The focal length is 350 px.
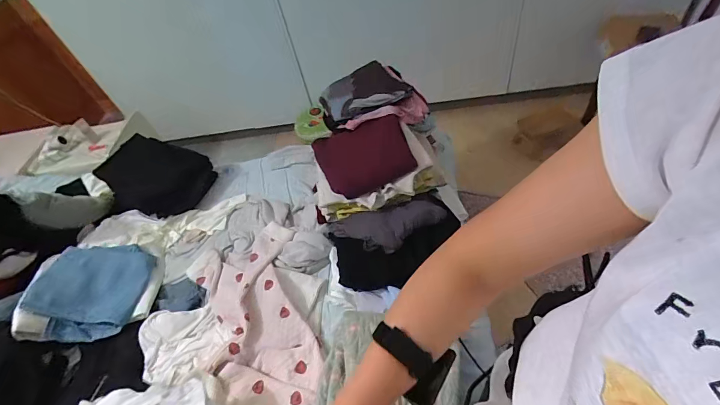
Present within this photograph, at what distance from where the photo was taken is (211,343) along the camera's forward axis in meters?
1.01

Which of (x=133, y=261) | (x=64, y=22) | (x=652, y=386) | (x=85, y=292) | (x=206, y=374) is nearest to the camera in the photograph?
(x=652, y=386)

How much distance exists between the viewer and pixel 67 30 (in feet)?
4.94

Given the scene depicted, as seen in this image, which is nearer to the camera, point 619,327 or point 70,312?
point 619,327

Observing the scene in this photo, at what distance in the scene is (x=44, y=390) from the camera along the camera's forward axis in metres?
0.95

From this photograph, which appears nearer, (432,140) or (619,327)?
(619,327)

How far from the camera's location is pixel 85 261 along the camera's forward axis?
109.9 centimetres

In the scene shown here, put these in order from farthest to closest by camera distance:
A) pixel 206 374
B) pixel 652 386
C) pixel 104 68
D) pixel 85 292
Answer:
1. pixel 104 68
2. pixel 85 292
3. pixel 206 374
4. pixel 652 386

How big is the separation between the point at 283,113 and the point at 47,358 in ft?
4.62

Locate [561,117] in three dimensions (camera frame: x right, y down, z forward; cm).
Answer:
(93.9, -39.7, 163.7)

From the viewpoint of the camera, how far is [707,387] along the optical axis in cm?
17.2

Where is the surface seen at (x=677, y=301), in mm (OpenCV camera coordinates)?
(165, 52, 182)

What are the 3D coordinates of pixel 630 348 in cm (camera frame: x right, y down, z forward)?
(15.6, 8.4, 20.2)

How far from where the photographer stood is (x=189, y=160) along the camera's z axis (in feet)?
4.45

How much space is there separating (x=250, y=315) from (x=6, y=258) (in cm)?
78.1

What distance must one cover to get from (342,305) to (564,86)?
1.43 metres

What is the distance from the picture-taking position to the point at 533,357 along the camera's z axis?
355 millimetres

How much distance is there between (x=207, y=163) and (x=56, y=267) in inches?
22.71

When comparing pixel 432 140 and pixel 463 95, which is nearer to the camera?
pixel 432 140

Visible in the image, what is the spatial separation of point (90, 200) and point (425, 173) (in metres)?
1.17

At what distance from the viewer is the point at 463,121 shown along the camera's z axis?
1.65 meters

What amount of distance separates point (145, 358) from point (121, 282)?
25.9 centimetres

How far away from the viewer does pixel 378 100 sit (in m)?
1.06
